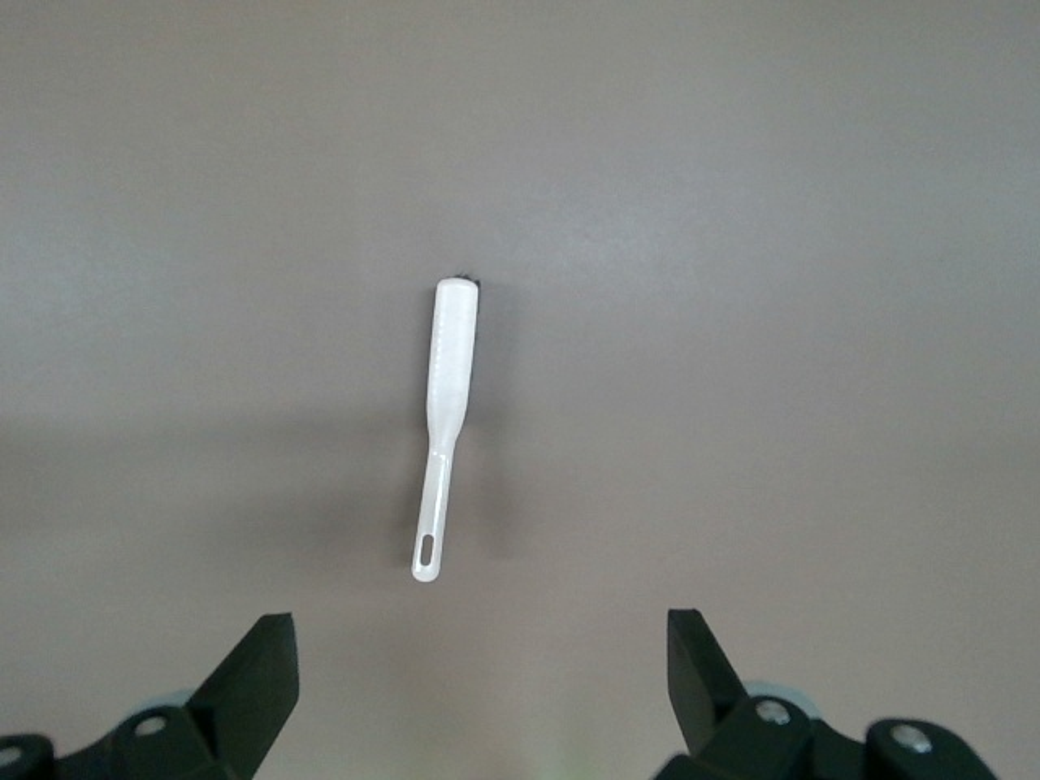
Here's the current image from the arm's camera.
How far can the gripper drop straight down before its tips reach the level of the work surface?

The fingertips are 47.1 cm off the work surface.

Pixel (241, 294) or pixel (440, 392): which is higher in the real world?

The one that's higher is pixel (440, 392).

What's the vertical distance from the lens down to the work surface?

The lens's height over the work surface is 62.5 cm.

